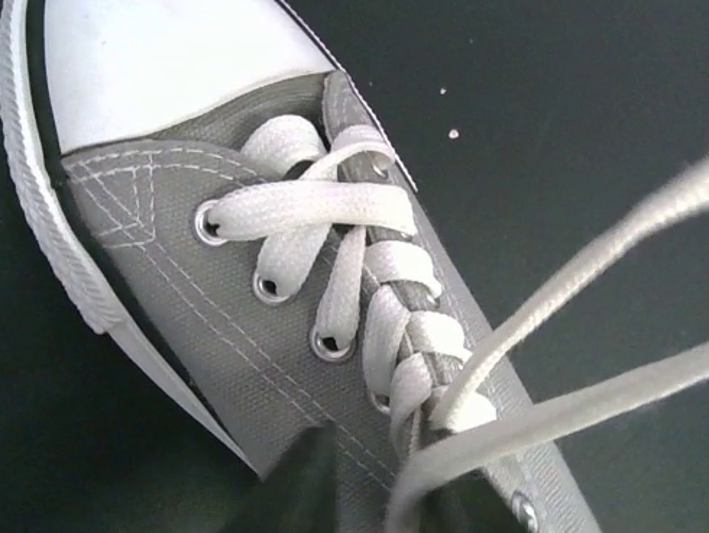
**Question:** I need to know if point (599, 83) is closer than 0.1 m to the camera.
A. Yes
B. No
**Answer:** B

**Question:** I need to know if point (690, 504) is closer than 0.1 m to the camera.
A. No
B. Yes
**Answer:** A

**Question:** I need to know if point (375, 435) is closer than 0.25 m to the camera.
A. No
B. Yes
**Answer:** B

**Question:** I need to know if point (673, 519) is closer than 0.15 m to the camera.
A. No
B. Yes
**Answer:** A

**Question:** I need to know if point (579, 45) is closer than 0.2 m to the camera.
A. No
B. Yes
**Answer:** A

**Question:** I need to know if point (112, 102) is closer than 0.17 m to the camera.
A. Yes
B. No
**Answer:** A

